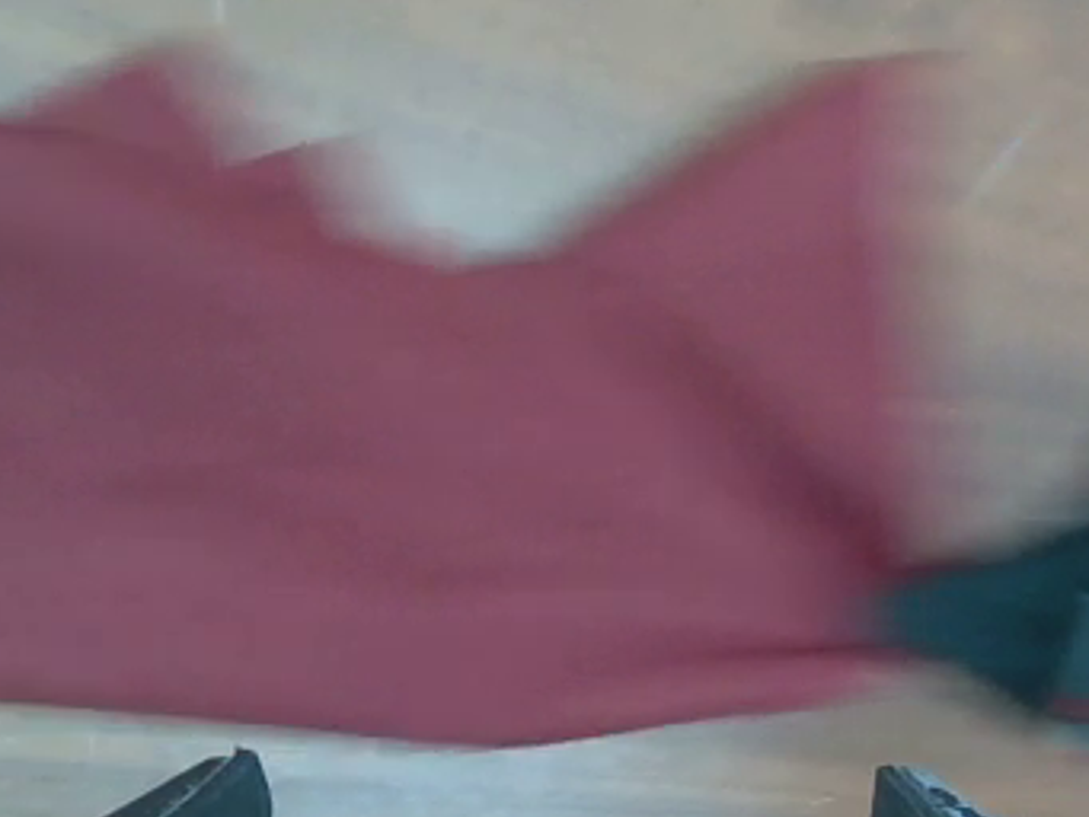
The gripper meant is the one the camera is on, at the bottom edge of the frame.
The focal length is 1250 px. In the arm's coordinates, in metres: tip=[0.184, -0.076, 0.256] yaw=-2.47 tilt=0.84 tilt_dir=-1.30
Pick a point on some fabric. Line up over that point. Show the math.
Fabric: pixel (55, 403)
Going straight down, the gripper lands at: (267, 596)
Gap right in the image ≈ -0.056 m
Gap up in the image ≈ 0.055 m
Image right, in the arm's axes = (cos(yaw), sin(yaw)) = (cos(-2.47), sin(-2.47)) = (-0.783, -0.622)
Image up, in the arm's axes = (-sin(yaw), cos(yaw)) = (0.622, -0.783)
Move = gap right × image right + gap up × image up = -0.056 × (-0.783, -0.622) + 0.055 × (0.622, -0.783) = (0.078, -0.008) m
New position = tip + move = (0.184, -0.076) + (0.078, -0.008) = (0.262, -0.084) m
Distance to move = √(0.078² + (-0.008)²) = 0.078 m
Already lined up (within 0.02 m)? 0.078 ≥ 0.02, so no
